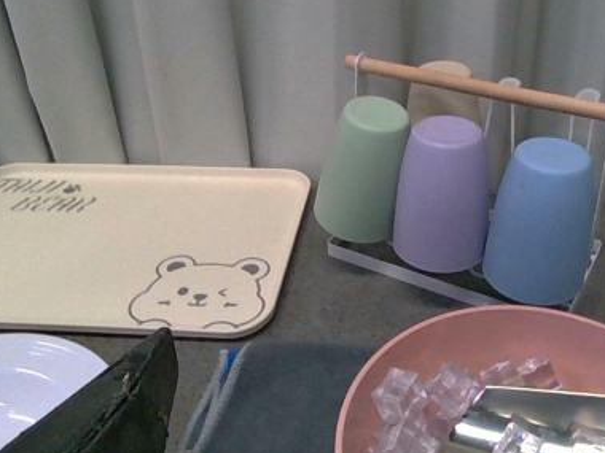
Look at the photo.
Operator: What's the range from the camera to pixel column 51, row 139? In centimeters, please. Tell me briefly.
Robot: Estimated at 76.1 centimeters.
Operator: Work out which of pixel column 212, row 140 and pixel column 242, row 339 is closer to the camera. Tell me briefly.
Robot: Pixel column 242, row 339 is nearer the lens.
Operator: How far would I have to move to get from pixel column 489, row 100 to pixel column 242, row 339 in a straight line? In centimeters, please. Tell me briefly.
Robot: Somewhere around 29.1 centimeters.
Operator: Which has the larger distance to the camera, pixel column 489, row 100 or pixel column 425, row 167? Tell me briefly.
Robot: Pixel column 489, row 100 is deeper.
